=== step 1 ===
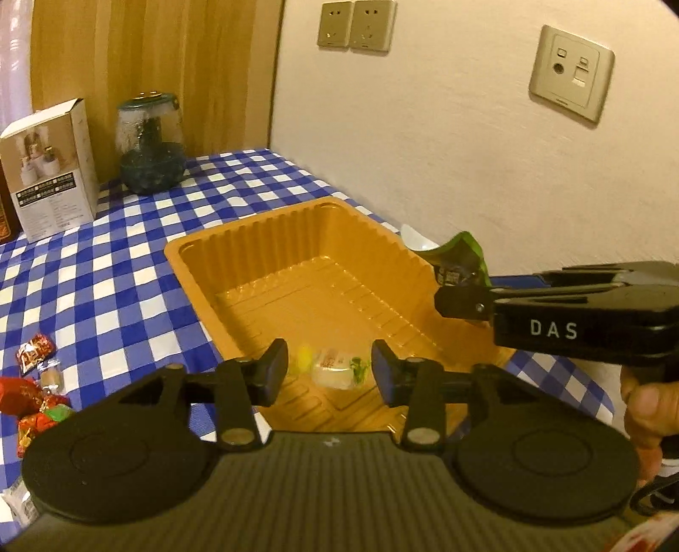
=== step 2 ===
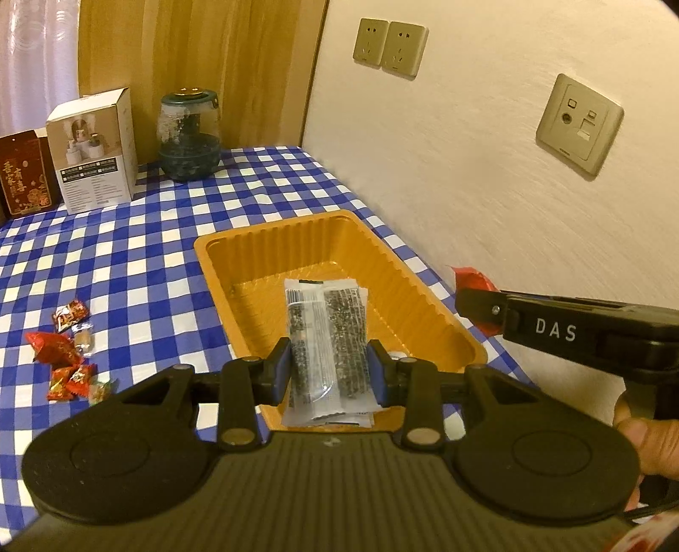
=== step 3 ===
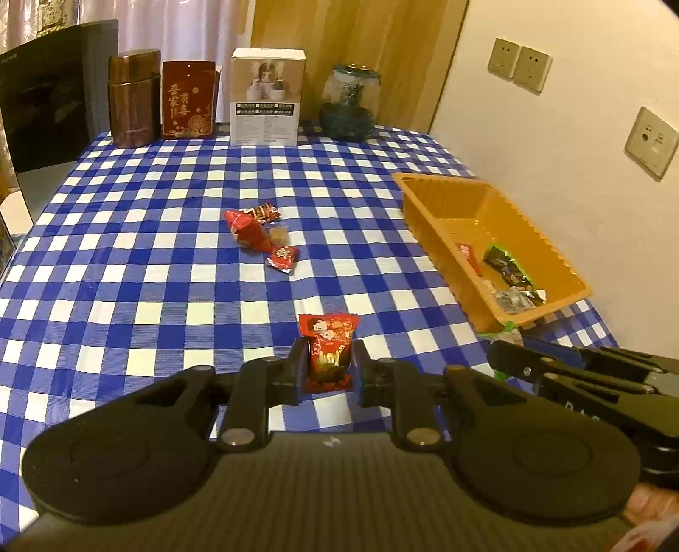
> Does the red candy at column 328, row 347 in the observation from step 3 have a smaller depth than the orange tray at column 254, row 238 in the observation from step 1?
yes
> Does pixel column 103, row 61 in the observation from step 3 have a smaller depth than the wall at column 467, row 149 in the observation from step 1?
no
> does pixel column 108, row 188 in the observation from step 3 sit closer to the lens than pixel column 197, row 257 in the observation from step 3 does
no
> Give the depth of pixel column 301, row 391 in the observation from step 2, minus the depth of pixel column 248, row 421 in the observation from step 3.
7 cm
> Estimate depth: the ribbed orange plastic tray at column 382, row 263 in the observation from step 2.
about 38 cm
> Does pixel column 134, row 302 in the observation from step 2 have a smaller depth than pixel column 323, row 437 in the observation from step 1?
no
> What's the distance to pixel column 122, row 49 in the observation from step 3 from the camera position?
about 95 cm
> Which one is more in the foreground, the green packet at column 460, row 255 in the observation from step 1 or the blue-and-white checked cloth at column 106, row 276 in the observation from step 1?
the green packet
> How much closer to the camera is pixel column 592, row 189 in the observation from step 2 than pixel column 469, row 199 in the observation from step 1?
13 cm
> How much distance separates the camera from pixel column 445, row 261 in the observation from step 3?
about 36 cm
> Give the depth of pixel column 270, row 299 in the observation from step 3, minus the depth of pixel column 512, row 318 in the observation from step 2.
21 cm
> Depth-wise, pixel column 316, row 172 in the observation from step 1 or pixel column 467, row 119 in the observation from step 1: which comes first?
pixel column 467, row 119 in the observation from step 1
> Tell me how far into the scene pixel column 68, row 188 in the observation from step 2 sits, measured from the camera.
about 39 cm
